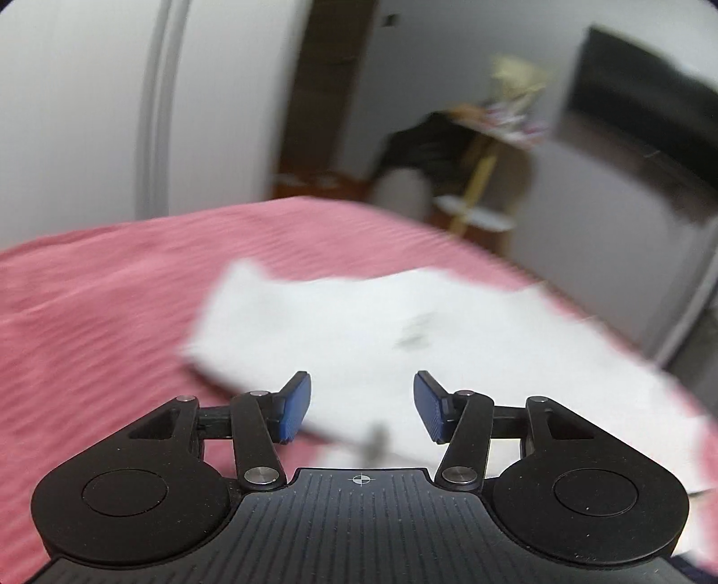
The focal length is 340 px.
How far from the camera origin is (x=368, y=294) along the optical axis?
1.000 ft

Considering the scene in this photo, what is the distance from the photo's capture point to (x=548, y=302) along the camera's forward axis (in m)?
0.42

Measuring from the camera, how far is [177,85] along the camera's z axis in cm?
80.7

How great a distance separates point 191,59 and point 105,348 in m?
1.04

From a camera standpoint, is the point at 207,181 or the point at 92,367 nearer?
the point at 92,367

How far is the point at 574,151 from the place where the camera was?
1330 mm

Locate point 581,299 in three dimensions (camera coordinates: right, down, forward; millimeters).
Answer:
(1187, 14, 1525)

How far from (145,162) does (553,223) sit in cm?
184.1

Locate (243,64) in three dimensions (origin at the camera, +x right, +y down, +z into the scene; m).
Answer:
(-0.408, -0.814, 0.922)

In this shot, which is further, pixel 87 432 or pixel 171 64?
pixel 171 64

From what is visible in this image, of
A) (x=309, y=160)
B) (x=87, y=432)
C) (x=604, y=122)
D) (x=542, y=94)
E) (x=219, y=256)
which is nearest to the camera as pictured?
(x=87, y=432)

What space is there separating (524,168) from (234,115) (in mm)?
1429

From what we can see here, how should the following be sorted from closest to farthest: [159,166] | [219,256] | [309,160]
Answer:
[219,256]
[159,166]
[309,160]

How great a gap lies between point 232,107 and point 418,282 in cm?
106.2

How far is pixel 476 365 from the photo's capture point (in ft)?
0.89

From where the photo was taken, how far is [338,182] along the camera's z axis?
242.5 centimetres

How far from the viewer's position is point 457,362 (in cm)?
26.9

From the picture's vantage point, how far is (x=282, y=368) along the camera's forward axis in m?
0.22

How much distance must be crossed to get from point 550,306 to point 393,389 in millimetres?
302

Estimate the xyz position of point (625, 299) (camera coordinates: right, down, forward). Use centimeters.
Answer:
(136.7, 1.6, 134.1)

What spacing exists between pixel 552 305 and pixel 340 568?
46.8 cm

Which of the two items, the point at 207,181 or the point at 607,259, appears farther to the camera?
the point at 607,259

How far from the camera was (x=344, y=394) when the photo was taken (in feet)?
0.71
